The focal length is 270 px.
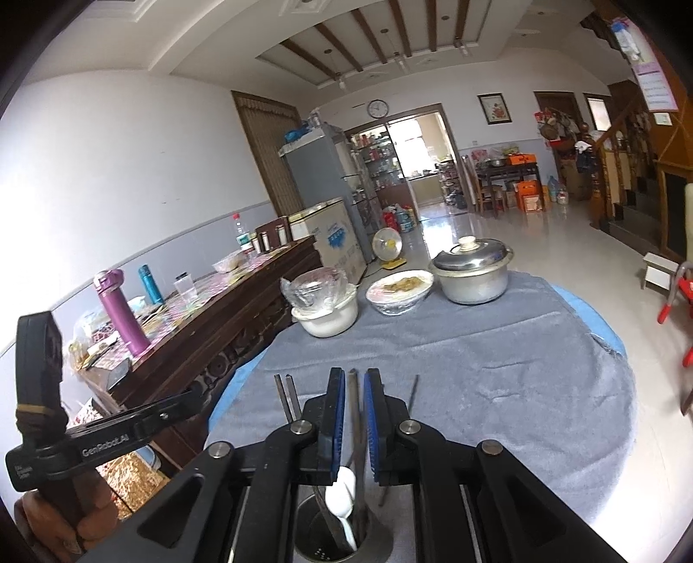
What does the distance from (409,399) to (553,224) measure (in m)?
3.335

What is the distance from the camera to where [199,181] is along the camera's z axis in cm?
167.3

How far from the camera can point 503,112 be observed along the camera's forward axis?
3.048 meters

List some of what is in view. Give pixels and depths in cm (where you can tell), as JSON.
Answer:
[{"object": "metal utensil holder", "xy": [342, 532], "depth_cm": 18.6}, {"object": "grey cloth", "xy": [497, 373], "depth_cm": 38.1}, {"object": "white spoon", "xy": [342, 493], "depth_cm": 18.6}, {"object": "dark chopstick", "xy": [353, 402]}]

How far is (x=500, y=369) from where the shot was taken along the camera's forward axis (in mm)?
383

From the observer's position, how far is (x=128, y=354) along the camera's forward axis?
50.7cm

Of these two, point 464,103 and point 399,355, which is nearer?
point 399,355

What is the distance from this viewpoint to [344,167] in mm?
2907

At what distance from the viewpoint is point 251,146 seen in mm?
2323

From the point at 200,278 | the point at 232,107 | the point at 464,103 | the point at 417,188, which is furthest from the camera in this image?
the point at 417,188

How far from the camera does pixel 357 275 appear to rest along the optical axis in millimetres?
2650

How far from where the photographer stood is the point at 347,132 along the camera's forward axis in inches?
159.35

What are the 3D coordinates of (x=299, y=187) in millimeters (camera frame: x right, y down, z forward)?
(-624, -1442, 2978)

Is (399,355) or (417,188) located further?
(417,188)

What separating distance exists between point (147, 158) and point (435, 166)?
446.2cm

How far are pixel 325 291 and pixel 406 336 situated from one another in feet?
0.719

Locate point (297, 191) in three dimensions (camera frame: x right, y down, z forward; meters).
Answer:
(-0.655, -1.401, 3.017)

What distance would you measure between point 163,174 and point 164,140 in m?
0.324
